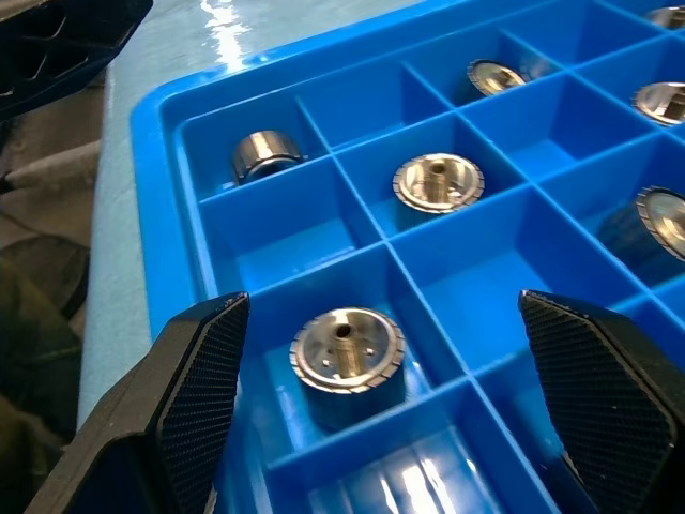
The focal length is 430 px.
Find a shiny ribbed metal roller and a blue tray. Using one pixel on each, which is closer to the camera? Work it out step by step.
Shiny ribbed metal roller: at (348, 352), depth ≈ 12.8 cm
Blue tray: at (310, 238), depth ≈ 18.3 cm
Comparison: 12.8 < 18.3
Closer to the camera: shiny ribbed metal roller
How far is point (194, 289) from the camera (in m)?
0.122
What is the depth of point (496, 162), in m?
0.162
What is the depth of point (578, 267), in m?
0.138
